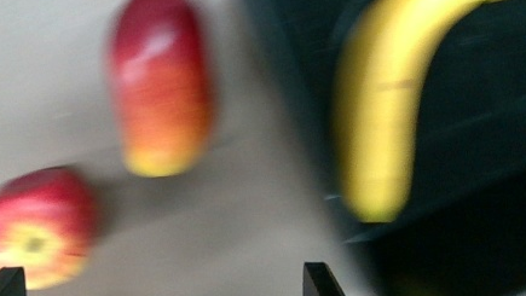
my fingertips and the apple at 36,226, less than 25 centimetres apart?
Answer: yes
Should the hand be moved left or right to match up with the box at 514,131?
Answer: right
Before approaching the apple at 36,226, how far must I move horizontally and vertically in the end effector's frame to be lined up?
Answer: left by 8.5 centimetres; down by 2.4 centimetres
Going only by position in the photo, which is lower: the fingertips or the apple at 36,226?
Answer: the fingertips
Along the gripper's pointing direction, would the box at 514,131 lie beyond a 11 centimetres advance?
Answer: yes
